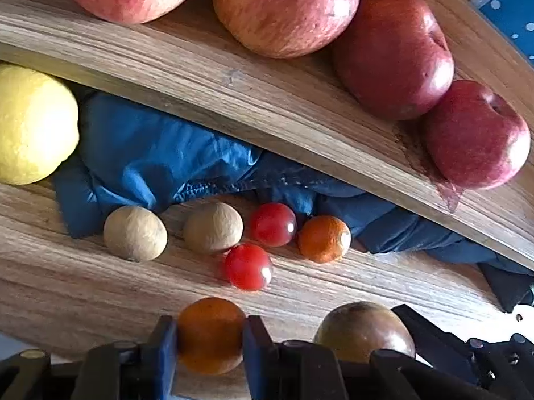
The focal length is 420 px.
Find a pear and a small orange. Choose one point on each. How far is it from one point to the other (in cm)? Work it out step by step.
Pear: pixel (365, 332), depth ≈ 15.0 cm
Small orange: pixel (210, 333), depth ≈ 13.9 cm
Offset in the image plane ≈ 6.0 cm
Depth offset = 15.0 - 13.9 = 1.1 cm
Distance = √(offset in the image plane² + depth offset²) = √(6.0² + 1.1²) = 6.1 cm
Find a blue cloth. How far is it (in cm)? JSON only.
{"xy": [148, 155], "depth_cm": 18.8}
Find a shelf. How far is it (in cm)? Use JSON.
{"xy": [148, 58], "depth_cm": 17.1}
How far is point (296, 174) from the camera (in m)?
0.21
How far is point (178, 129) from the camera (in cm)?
18.6
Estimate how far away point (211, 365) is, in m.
0.14
